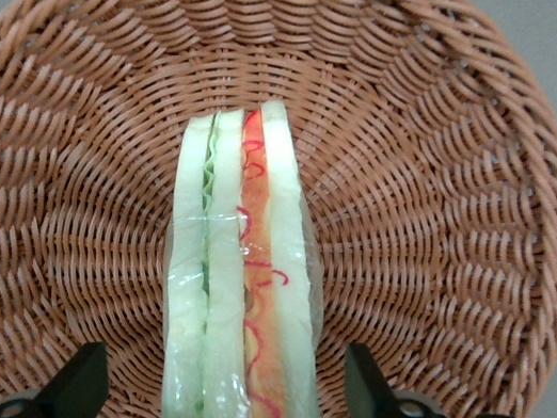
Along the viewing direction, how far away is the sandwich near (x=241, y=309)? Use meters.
0.133m.
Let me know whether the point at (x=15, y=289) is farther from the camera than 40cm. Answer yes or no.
No.
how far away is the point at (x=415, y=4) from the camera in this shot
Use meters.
0.162m.
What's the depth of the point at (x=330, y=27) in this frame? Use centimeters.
18.6cm.
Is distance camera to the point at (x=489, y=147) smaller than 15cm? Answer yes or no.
No.
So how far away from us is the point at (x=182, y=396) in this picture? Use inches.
5.0in.
